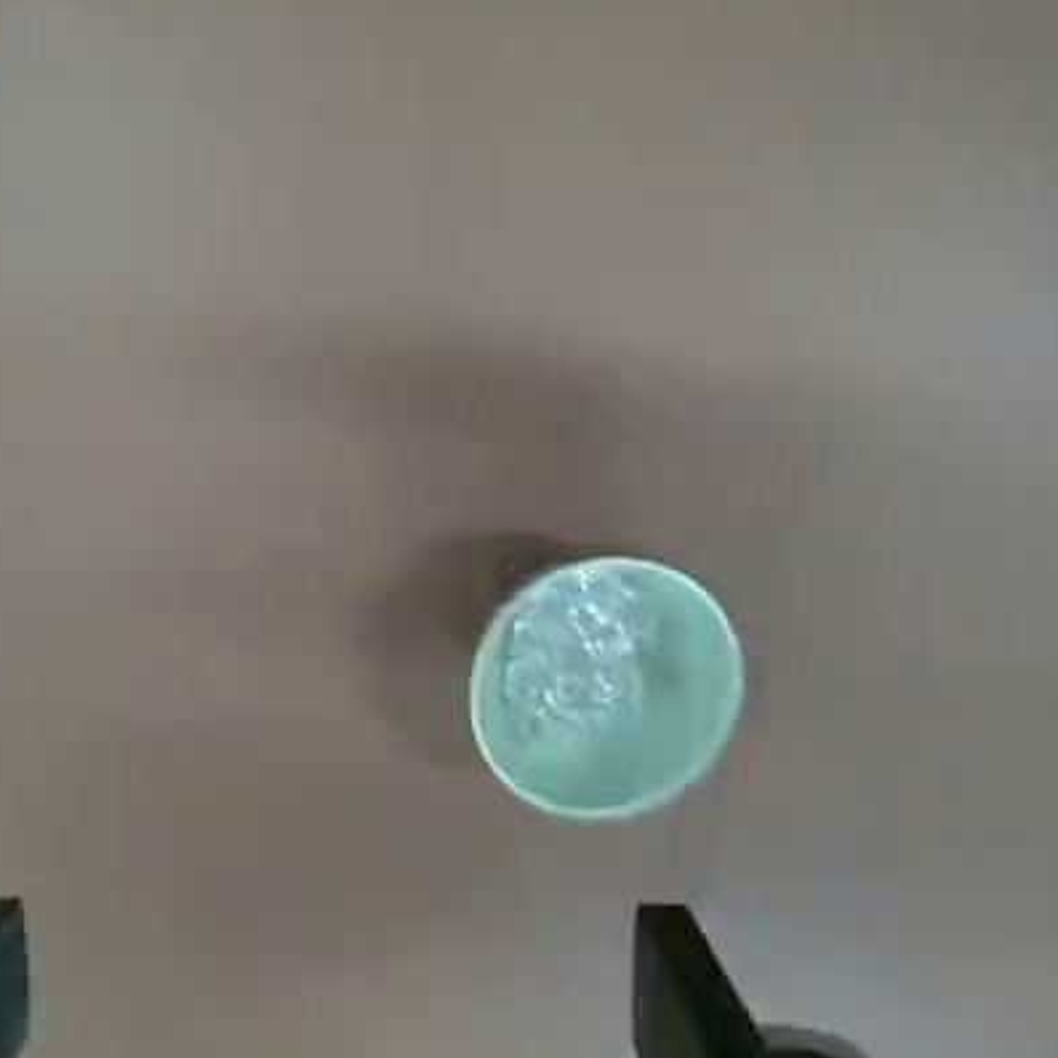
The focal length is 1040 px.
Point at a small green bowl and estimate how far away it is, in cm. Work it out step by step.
Location: (667, 744)
Opposite edges: (470, 688), (742, 688)
Size in pixels = 742 - 470 = 272 px
Actual size ≈ 12.9 cm
Depth = focal length · actual size / size in pixels = 1040 · 12.9 / 272 = 49.3 cm
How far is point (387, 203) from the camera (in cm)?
43.2
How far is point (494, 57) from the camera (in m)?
0.420
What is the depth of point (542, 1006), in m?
0.550
